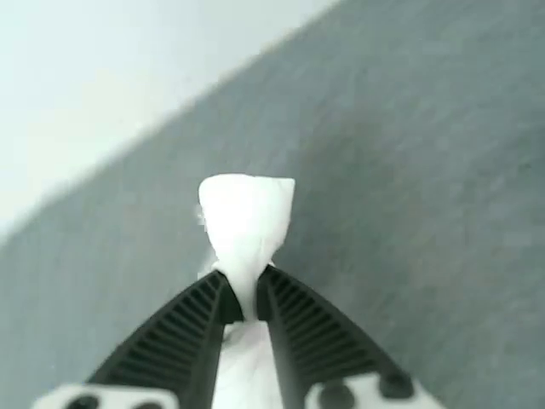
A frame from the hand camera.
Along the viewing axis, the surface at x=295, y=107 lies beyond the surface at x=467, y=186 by 71 millimeters.
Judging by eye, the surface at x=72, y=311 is 391 millimeters from the camera.
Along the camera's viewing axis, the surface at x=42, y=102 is 375 millimeters out.
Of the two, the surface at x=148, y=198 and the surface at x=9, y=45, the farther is the surface at x=148, y=198.
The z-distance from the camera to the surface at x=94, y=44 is 359 millimeters.
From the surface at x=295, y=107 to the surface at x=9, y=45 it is 262 millimeters.
